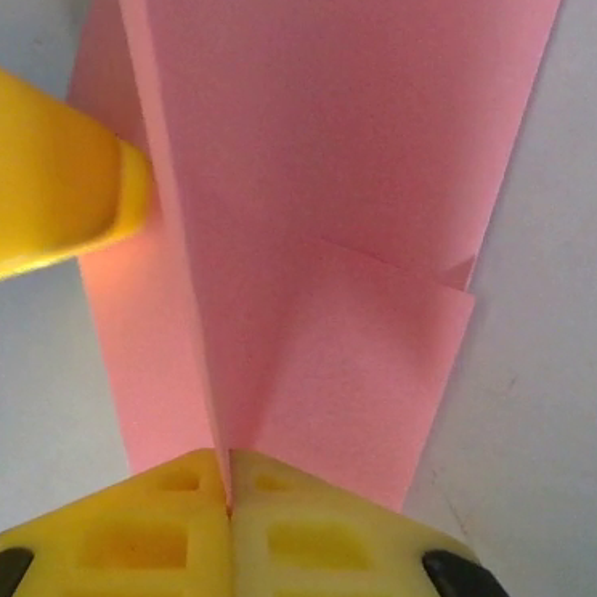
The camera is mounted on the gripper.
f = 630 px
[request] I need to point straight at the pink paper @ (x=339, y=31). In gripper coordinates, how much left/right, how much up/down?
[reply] right 18 millimetres, up 59 millimetres
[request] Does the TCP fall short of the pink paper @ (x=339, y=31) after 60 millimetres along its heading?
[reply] no
